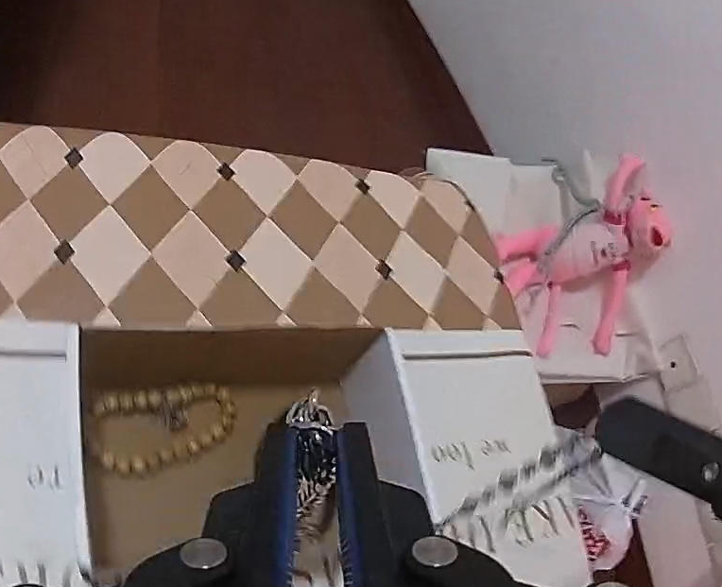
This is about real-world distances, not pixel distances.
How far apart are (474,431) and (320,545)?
155 millimetres

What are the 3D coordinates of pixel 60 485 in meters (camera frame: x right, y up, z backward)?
(-0.163, -0.107, -0.277)

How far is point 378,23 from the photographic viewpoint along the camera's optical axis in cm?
162.6

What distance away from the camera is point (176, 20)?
125.0cm

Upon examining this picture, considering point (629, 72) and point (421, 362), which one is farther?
point (629, 72)

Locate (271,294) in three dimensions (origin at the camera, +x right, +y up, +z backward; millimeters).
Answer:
(-63, -1, -406)

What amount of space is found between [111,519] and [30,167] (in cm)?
25.8

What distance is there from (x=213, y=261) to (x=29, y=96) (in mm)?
852

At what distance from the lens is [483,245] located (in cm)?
53.3

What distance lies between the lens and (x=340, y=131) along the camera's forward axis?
4.177 ft

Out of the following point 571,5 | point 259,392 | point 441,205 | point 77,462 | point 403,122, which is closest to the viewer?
point 77,462

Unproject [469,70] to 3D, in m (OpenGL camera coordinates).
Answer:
(0.282, 0.561, -1.380)

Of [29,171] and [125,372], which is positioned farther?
[29,171]

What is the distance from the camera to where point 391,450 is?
32.9cm

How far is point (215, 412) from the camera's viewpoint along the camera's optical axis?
339 millimetres

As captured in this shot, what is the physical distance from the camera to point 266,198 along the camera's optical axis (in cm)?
45.0

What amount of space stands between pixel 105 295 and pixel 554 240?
779 millimetres

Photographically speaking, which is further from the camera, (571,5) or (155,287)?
(571,5)

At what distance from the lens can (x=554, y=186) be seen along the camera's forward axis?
3.455 feet

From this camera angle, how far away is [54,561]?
254 millimetres

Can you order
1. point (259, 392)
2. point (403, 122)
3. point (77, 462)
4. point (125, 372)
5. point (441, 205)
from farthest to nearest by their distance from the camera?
point (403, 122) → point (441, 205) → point (259, 392) → point (125, 372) → point (77, 462)

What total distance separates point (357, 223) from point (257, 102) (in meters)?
0.842

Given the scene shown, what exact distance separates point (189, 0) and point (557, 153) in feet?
3.222
